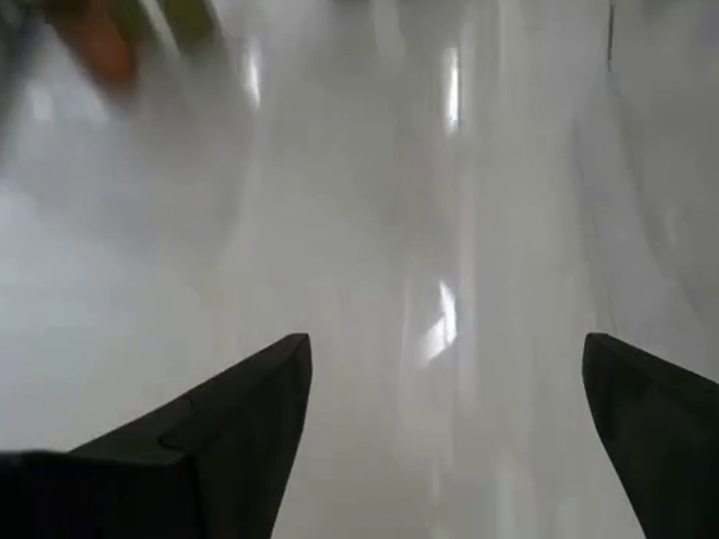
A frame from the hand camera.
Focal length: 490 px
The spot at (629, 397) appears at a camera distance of 3.3 in.
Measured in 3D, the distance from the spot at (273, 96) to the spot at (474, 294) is 9.4 in.
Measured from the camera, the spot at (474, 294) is 13.2 in away.
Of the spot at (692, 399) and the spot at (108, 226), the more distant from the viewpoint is the spot at (108, 226).
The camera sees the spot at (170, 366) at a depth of 13.1 in.
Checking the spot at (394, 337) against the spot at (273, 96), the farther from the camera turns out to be the spot at (273, 96).
